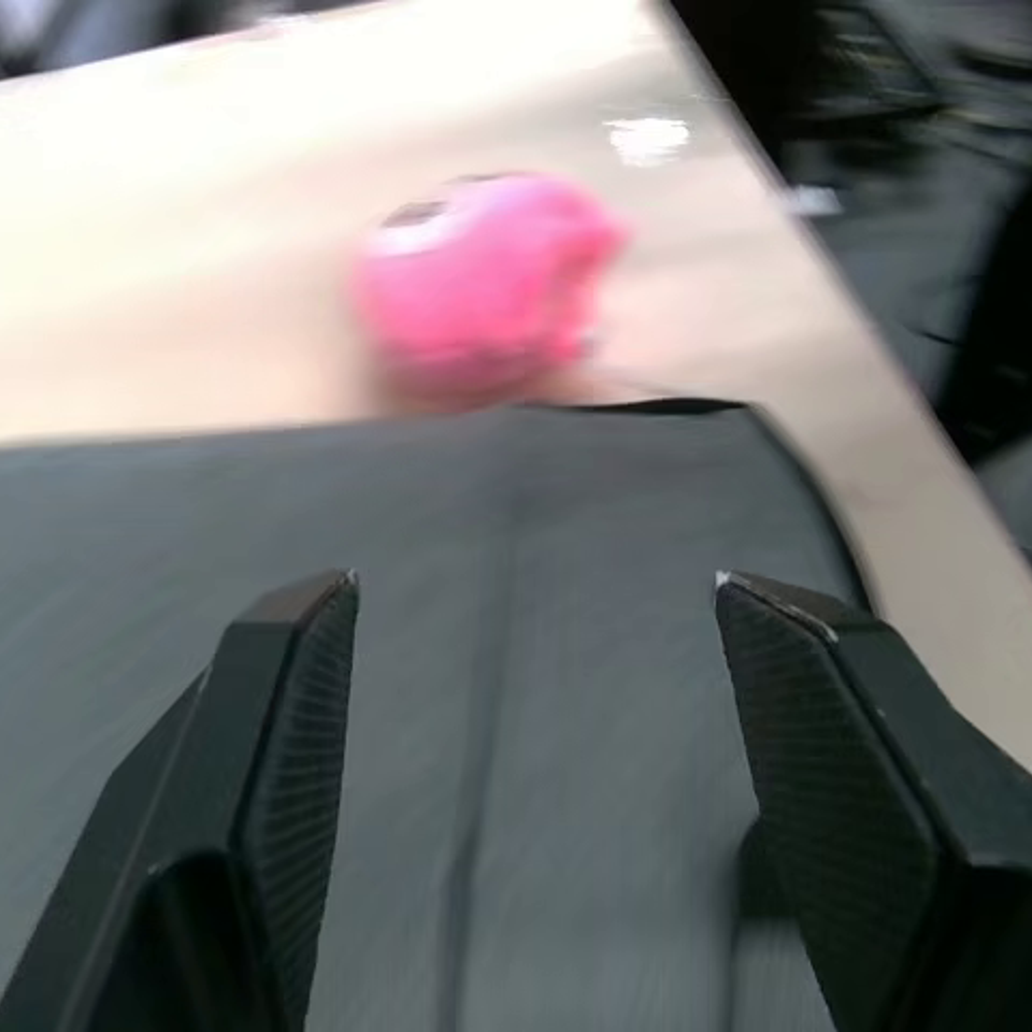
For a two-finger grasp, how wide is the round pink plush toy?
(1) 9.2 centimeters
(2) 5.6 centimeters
1
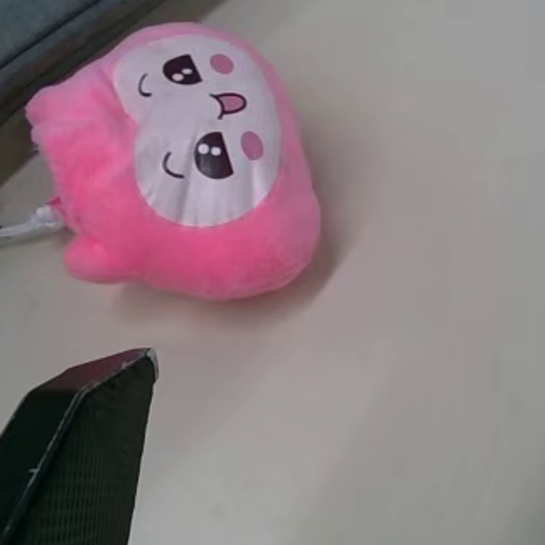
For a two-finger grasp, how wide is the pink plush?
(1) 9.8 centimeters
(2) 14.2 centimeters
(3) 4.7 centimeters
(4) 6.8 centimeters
4
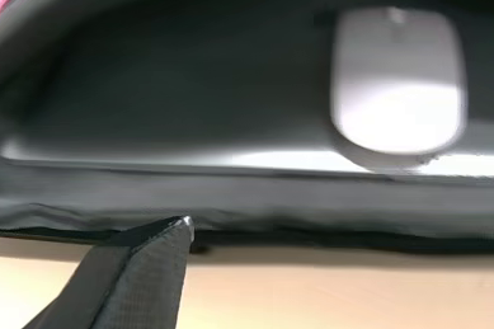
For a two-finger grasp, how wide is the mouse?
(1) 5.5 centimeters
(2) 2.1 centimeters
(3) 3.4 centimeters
1
